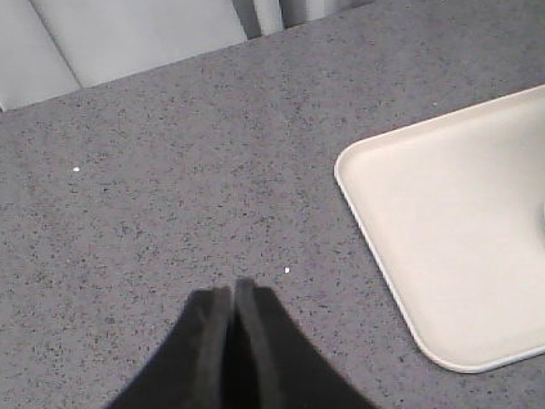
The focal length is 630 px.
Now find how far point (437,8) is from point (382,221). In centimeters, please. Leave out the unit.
28.5
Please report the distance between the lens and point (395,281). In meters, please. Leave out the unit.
0.477
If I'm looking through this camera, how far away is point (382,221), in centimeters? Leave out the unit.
51.1
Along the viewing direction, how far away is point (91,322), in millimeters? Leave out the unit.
491
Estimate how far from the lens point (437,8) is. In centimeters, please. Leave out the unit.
67.1
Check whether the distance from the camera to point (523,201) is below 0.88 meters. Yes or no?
Yes.
